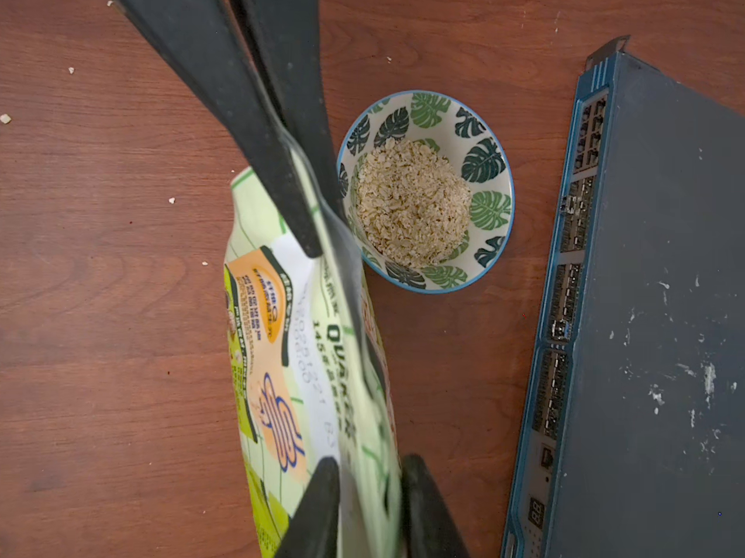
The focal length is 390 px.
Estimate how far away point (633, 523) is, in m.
0.289
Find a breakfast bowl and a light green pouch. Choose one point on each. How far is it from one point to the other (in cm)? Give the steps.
Breakfast bowl: pixel (486, 157), depth ≈ 27.6 cm
Light green pouch: pixel (294, 374), depth ≈ 11.9 cm
Offset across the image ≈ 14.2 cm
Depth offset = 27.6 - 11.9 = 15.7 cm
Straight-line distance = sqrt(offset across the image^2 + depth offset^2) = sqrt(14.2^2 + 15.7^2) = 21.2 cm
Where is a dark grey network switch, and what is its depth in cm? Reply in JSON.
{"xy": [696, 339], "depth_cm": 32.5}
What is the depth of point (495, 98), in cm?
33.9
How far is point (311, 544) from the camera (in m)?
0.064
